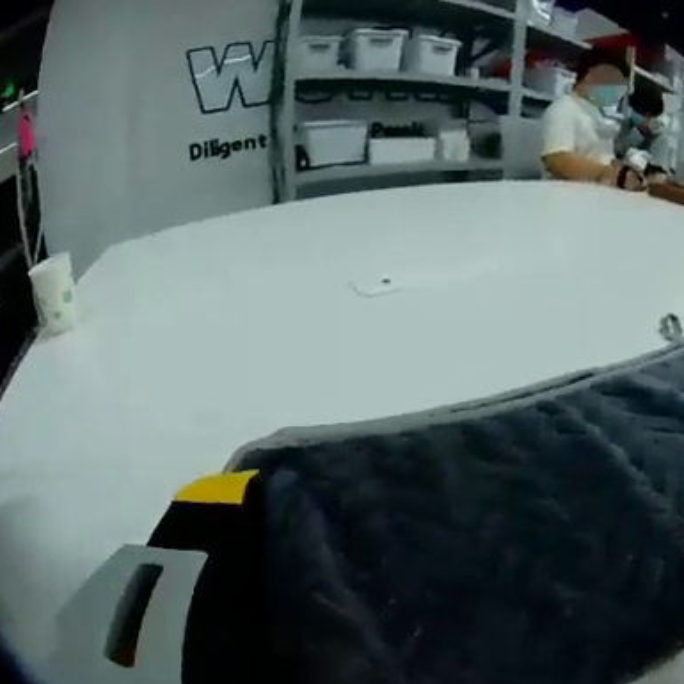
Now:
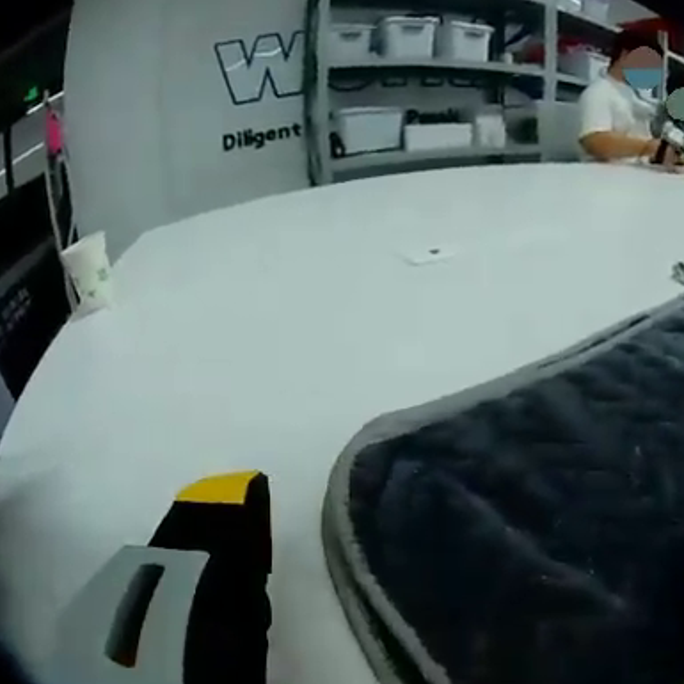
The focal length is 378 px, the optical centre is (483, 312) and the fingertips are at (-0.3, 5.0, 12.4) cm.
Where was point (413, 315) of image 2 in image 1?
[365, 347]
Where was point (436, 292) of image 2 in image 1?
[393, 322]
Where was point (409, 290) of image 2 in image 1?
[362, 321]
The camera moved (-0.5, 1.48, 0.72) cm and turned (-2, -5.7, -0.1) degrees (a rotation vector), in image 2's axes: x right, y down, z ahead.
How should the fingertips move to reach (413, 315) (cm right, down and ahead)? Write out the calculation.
Same point in image 1: (365, 347)
Lens distortion: too large to triangulate
Estimated depth ≈ 27.9 cm
Right of the camera = (x - centre x) · depth / focal length = (413 - 483) · 27.9 / 378 = -5.2 cm
Down from the camera = (y - centre y) · depth / focal length = (315 - 312) · 27.9 / 378 = 0.2 cm
From the fingertips = (right, down, depth) - fingertips = (-5.2, 0.2, 27.9) - (-0.3, 5.0, 12.4) = (-4.9, -4.8, 15.5) cm
Between the fingers? no
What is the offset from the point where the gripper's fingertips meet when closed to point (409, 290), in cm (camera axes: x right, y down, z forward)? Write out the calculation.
Same point in image 1: (362, 321)
Lens distortion: small
Without the rotation = (362, 321) rotated by (2, 5.7, 0.1) degrees = (402, 308)
Parallax in y = 308 - 290 = 18 px
Pixels from centre = 308 - 312 = -4 px
Depth = (focal length · move down - pixels from centre · move ahead) / parallax = (378 · 1.48 - (-4) · 0.72) / 18 = (559.44 - (-2.88)) / 18 = 562.32 / 18 = 31.2 cm
Right of the camera = (x - centre x) · depth / focal length = (409 - 483) · 31.2 / 378 = -6.1 cm
Down from the camera = (y - centre y) · depth / focal length = (290 - 312) · 31.2 / 378 = -1.8 cm
From the fingertips = (right, down, depth) - fingertips = (-6.1, -1.8, 31.2) - (-0.3, 5.0, 12.4) = (-5.8, -6.8, 18.8) cm
Between the fingers? no
